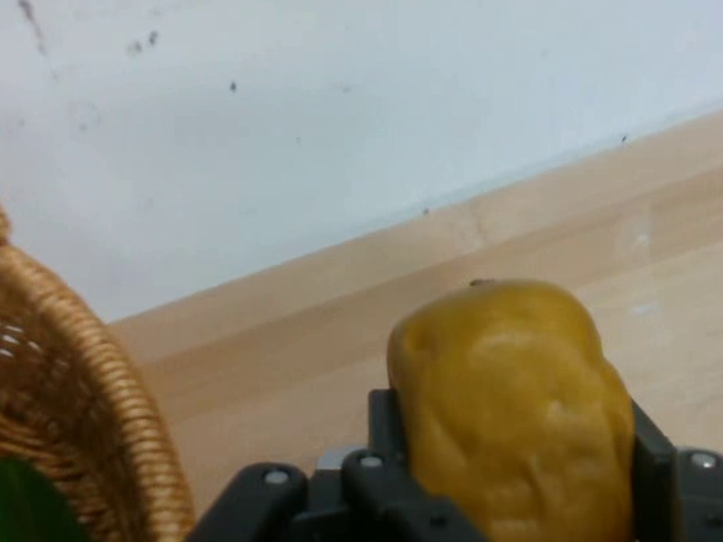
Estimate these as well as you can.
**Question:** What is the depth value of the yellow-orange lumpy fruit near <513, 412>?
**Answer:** Its depth is about 146 millimeters.

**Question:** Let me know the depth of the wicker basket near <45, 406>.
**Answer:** The depth is 265 millimeters.

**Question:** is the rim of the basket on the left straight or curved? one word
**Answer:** curved

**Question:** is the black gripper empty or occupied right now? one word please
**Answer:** occupied

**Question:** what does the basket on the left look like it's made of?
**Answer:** woven wicker

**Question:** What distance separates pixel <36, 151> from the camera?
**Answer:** Pixel <36, 151> sits about 332 millimeters away.

